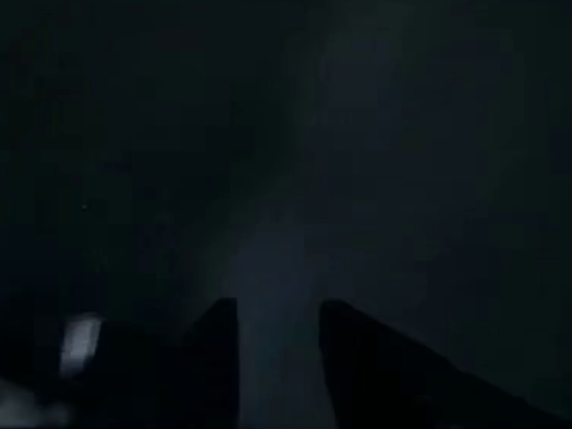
How far does the camera sit from the point at (479,294)? Report lengths in cm.
26.4 cm
whats closer to the camera the point at (514,379) or the point at (2,176)
the point at (2,176)
Depth reading at the point at (313,60)? Report lengths in cm.
23.4 cm
Estimate how far from the lens the point at (43,400) is. Report lengths in cm.
23.8 cm
How far is the point at (316,149) from me, looking through this camera? Report lengths in cm.
24.2 cm
Tell me the distance from the viewpoint to the point at (253,271). Report lengths in cm.
25.1 cm
